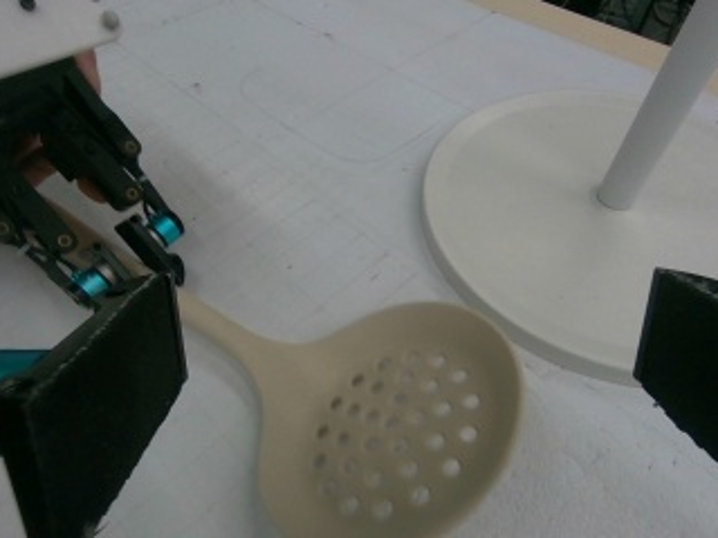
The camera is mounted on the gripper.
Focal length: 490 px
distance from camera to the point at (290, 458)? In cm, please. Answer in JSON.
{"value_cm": 18.9}
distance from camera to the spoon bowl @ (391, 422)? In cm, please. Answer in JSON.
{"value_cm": 18.9}
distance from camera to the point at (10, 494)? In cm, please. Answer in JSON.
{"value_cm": 19.1}
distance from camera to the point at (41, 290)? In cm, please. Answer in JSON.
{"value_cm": 25.1}
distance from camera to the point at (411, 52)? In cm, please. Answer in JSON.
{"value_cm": 38.3}
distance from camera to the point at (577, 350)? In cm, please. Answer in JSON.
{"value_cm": 20.9}
